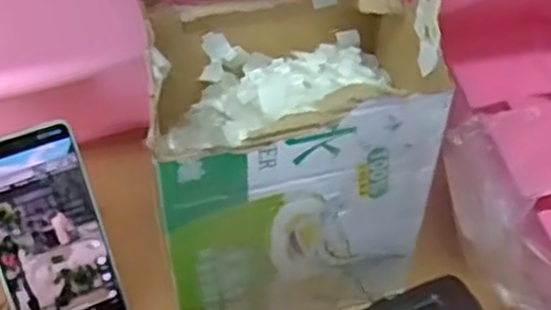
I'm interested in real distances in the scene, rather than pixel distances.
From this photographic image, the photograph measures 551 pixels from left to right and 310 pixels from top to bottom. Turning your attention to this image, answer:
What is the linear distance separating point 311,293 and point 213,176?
175 mm

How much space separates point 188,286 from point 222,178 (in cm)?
11.3

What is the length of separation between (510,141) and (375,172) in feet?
0.528

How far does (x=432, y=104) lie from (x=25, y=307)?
1.079ft

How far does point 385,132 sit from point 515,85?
0.796 ft

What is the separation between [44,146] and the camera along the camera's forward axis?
54.7cm

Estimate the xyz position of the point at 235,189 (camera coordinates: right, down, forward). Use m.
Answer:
(-0.024, 0.021, 0.465)

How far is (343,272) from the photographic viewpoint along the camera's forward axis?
57.8 centimetres

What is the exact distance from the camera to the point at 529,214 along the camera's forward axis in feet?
1.832

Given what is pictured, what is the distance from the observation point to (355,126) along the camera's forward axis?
18.13 inches

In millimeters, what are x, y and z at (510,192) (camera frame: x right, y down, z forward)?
(183, 29, 583)

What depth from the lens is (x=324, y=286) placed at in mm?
580

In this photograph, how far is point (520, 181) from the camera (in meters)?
0.586

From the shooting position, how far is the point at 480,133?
0.607 metres

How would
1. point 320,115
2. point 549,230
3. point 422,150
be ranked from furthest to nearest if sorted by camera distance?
point 549,230
point 422,150
point 320,115

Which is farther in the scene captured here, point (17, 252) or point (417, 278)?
point (417, 278)

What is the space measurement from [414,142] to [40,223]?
27.5 cm

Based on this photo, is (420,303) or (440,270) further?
(440,270)

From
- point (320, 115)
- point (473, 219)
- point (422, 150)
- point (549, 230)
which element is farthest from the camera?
point (473, 219)

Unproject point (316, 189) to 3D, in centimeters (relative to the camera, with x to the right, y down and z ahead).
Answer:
(2.7, 2.3, 49.1)

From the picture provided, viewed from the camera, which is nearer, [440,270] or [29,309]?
[29,309]

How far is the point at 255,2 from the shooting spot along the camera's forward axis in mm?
541

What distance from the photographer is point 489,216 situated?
0.598 metres
